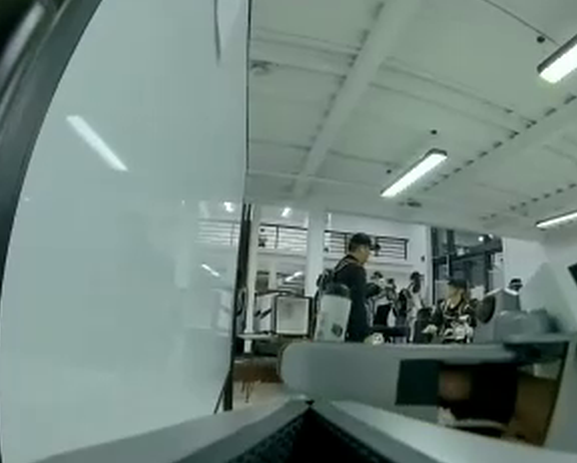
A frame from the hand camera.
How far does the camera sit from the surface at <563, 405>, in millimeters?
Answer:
80 millimeters
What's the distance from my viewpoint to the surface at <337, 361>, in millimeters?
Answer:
128 millimeters
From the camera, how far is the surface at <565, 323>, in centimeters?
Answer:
9.5 centimeters
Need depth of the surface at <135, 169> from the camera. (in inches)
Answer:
6.9 inches
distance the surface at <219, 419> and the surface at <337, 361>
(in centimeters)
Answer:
6.4 centimeters
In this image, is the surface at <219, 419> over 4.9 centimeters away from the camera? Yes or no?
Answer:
yes
